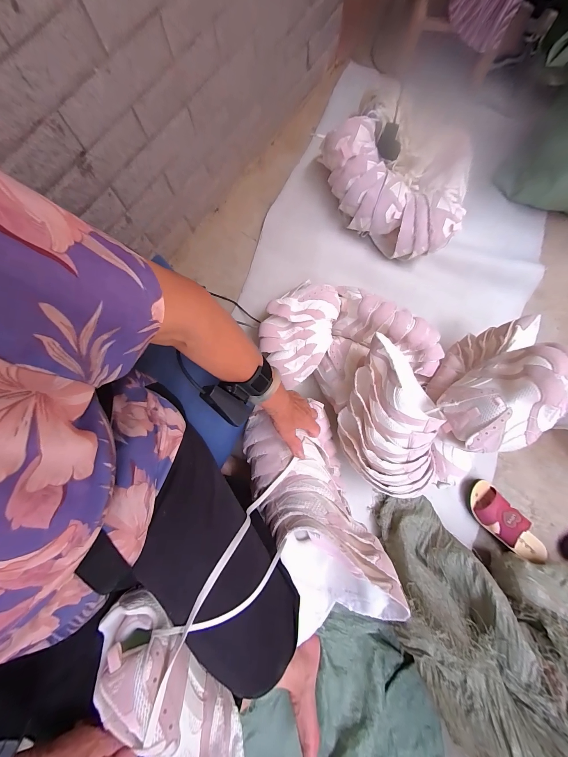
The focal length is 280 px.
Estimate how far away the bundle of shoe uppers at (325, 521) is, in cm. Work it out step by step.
Opposite edges: (308, 399), (372, 618)
Real span parallel to the image plane ≈ 38.4 cm
Apparent span = √((372 − 308)² + (618 − 399)²) = 228 px
Depth = focal length × real span / apparent span = 280 × 38.4 / 228 = 47.2 cm
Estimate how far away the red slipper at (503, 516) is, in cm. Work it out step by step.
Opposite edges: (470, 490), (546, 562)
Real span parallel to the image plane ≈ 24.6 cm
Apparent span = √((546 − 470)² + (562 − 490)²) = 105 px
Depth = focal length × real span / apparent span = 280 × 24.6 / 105 = 65.6 cm
